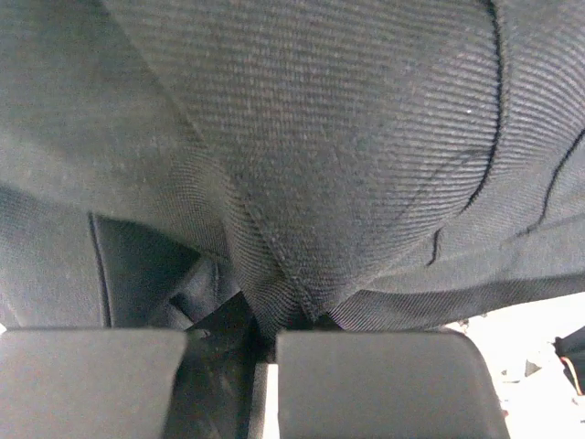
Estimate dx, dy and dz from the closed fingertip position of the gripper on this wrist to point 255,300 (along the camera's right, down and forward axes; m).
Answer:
(-0.004, 0.004, -0.052)

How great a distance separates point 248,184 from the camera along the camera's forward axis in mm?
80

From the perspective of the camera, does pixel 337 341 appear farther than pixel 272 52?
No

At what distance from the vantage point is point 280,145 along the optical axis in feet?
0.252

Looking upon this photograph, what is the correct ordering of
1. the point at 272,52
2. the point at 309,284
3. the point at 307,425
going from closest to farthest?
1. the point at 307,425
2. the point at 272,52
3. the point at 309,284

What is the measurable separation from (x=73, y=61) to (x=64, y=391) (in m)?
0.069

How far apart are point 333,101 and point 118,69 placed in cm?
4.6

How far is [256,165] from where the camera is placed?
0.078 metres

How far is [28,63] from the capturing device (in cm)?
7.1

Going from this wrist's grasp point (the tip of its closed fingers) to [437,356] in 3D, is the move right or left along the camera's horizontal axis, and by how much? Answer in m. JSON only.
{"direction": "right", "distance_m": 0.019}

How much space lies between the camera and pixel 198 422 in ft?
0.131

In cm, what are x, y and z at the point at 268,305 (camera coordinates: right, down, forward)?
(-0.6, 2.1, 9.0)

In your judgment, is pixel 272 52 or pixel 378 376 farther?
pixel 272 52

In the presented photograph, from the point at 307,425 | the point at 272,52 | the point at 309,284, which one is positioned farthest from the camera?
the point at 309,284

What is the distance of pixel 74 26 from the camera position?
7.1 cm

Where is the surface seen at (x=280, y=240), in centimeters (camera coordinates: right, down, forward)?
(-0.3, 0.4, 8.8)

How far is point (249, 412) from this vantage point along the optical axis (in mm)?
64

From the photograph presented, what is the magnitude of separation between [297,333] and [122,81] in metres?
0.069

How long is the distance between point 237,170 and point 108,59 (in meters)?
0.035

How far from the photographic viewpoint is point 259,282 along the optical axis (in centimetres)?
9.5

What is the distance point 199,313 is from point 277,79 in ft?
0.300

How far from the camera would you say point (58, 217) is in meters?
0.101

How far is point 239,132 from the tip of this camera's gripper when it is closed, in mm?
83

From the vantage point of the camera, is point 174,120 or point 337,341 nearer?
point 337,341

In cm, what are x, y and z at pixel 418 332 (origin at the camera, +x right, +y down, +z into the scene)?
(1.2, 1.0, 3.4)
